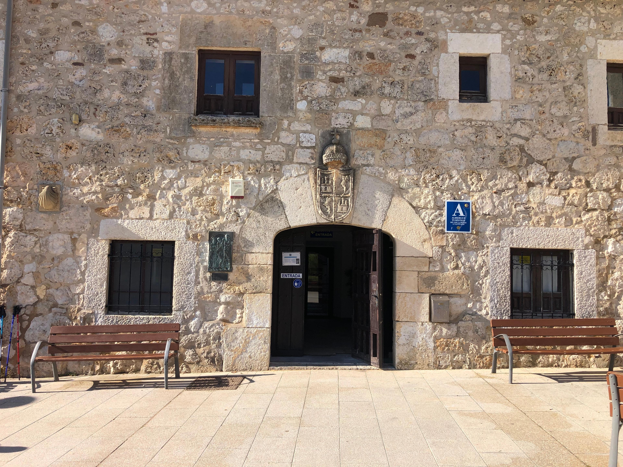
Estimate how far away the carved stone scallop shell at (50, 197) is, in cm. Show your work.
Opposite edges: (49, 184), (49, 211)
True span ≈ 31.7 cm
Span in the image = 211 - 184 = 27 px
Focal length ≈ 450 px
Distance = focal length · true span / span in the image = 450 · 31.7 / 27 = 528.3 cm
